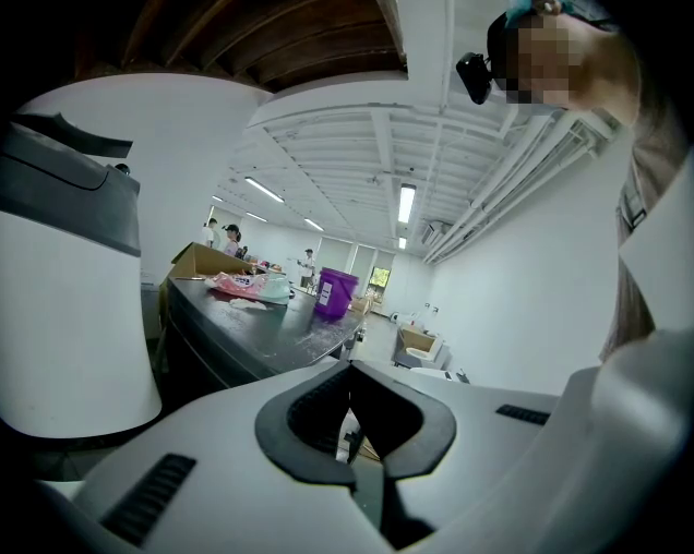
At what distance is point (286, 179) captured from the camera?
3008mm

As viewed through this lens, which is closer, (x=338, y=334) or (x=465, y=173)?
(x=338, y=334)

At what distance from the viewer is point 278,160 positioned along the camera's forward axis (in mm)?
2342

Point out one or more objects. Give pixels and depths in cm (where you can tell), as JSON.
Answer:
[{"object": "cardboard box", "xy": [200, 261], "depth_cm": 77.5}, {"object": "figures", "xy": [231, 235]}]

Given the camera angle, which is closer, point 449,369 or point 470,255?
point 449,369

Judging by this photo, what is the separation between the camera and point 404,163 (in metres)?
1.868

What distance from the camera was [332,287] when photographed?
1.960ft

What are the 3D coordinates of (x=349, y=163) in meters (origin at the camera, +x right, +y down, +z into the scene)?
(0.042, -1.696, 2.189)

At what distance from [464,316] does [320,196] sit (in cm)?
363.5

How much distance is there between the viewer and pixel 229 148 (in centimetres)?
103.9

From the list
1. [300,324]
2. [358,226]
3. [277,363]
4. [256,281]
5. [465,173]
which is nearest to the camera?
[277,363]

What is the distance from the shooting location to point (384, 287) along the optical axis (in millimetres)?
4099

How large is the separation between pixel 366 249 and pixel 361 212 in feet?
3.010

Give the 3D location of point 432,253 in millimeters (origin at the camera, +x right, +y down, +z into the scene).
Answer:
(2066, -574, 3731)

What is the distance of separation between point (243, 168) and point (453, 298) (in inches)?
193.41

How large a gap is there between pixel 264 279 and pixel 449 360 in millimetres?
2711

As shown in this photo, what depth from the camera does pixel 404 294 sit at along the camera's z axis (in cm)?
409.1

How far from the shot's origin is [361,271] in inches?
162.21
